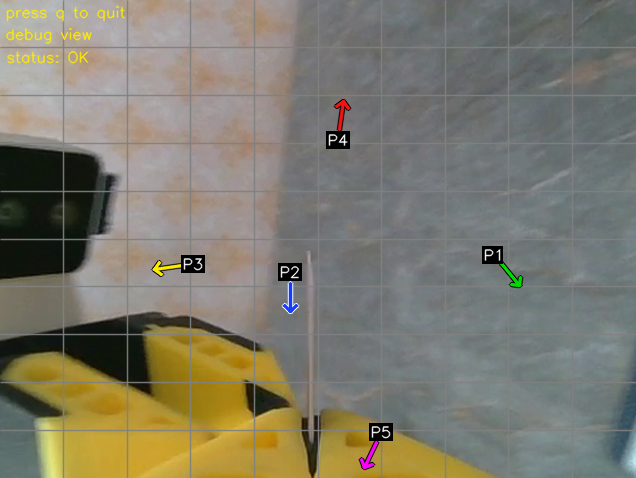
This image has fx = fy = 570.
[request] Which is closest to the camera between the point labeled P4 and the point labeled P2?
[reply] The point labeled P4.
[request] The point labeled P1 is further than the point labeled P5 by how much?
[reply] Around 24.6cm.
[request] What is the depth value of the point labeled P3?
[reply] Around 64.8cm.
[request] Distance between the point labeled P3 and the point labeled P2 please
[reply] Around 16.9cm.
